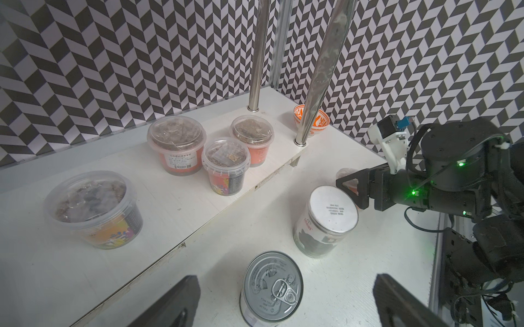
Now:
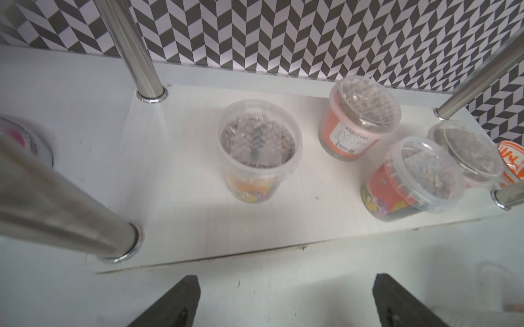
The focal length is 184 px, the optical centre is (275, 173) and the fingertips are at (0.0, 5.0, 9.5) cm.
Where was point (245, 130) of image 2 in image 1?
[78, 199]
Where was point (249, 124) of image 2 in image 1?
[80, 194]
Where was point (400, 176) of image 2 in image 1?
[211, 167]
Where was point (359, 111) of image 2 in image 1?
[171, 141]
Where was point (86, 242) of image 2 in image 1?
out of view
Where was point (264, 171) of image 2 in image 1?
[105, 215]
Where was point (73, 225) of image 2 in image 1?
out of view
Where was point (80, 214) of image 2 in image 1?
out of view
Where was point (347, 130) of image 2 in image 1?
[173, 156]
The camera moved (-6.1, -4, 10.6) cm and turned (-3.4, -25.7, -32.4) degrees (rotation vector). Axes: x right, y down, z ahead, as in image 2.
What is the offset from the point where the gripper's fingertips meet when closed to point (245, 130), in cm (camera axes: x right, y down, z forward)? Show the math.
Match in image 1: (78, 199)
Lens distortion: small
With the camera's turn undone = (78, 199) rotated by (3.4, 25.7, 32.4) degrees = (214, 121)
Shift in x = 214 - 245 = -31 px
Pixels from centre = 214 - 275 = -61 px
Depth = (focal length * move right - pixels from centre * move ahead) / shift = (184 * (-6.1) - (-61) * 10.6) / (-31) = (-1122.4 - (-646.6)) / (-31) = -475.8 / (-31) = 15.3 cm
Right of the camera ≈ -2.6 cm
Down from the camera ≈ -3.4 cm
From the fingertips = (right, down, depth) - fingertips = (-2.6, -3.4, 15.3) - (0.0, 5.0, 9.5) = (-2.6, -8.4, 5.8) cm
Between the fingers? no
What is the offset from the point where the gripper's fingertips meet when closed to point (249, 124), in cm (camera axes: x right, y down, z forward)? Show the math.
Match in image 1: (80, 194)
Lens distortion: small
With the camera's turn undone = (80, 194) rotated by (3.4, 25.7, 32.4) degrees = (216, 118)
Shift in x = 216 - 249 = -33 px
Pixels from centre = 216 - 275 = -59 px
Depth = (focal length * move right - pixels from centre * move ahead) / shift = (184 * (-6.1) - (-59) * 10.6) / (-33) = (-1122.4 - (-625.4)) / (-33) = -497 / (-33) = 15.1 cm
Right of the camera ≈ -2.1 cm
Down from the camera ≈ -3.7 cm
From the fingertips = (right, down, depth) - fingertips = (-2.1, -3.7, 15.1) - (0.0, 5.0, 9.5) = (-2.1, -8.7, 5.6) cm
Between the fingers? no
